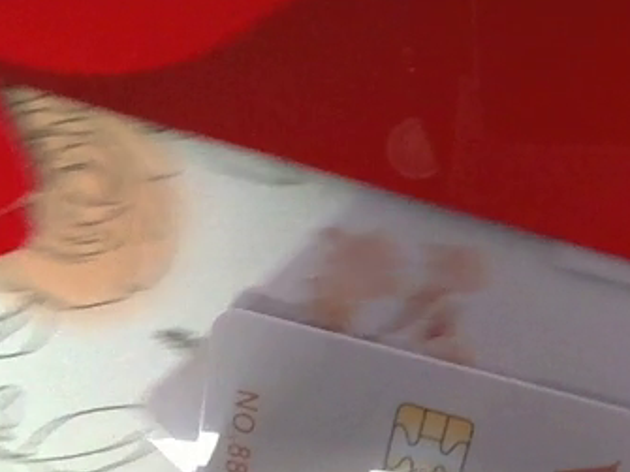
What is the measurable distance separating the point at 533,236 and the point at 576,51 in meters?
0.02

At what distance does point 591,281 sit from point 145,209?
4.9 centimetres

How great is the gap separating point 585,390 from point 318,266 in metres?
0.03

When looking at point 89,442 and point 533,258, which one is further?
point 89,442

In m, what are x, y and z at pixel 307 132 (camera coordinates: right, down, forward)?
(0.000, -0.010, 0.084)

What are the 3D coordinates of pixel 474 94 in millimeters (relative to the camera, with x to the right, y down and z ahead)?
(16, -14, 79)

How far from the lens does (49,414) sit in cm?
10.3

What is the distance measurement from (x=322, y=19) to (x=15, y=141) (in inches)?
1.47

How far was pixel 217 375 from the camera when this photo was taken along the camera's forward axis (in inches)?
3.73

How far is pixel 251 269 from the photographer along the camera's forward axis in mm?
91

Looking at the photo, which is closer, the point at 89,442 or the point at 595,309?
the point at 595,309

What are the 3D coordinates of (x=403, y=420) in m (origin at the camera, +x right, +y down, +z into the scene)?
(0.010, 0.021, 0.089)

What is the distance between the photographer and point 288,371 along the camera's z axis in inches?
3.62

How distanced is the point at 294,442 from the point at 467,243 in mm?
31

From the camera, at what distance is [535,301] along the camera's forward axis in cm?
8.3

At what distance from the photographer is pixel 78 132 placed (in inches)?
3.65

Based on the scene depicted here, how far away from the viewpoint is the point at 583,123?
77mm

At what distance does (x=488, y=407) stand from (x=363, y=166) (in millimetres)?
29

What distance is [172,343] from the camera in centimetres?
9.6

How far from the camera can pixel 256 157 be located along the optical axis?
88mm
